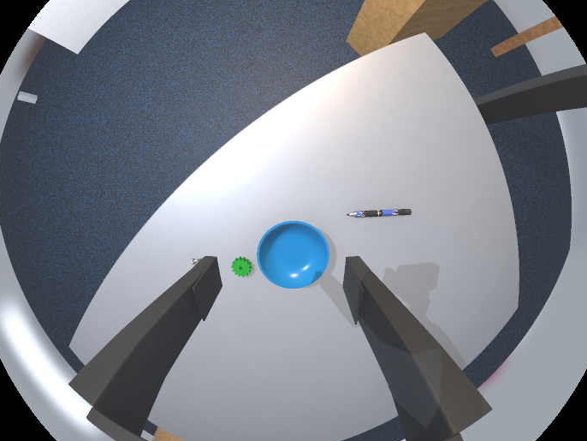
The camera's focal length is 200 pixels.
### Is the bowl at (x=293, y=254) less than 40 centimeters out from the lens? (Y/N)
Y

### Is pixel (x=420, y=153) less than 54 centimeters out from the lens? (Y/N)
Y

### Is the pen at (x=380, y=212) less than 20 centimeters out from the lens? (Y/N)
N

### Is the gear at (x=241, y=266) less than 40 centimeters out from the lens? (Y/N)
Y

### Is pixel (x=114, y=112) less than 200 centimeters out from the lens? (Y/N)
Y

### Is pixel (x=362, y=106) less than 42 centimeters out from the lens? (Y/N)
Y

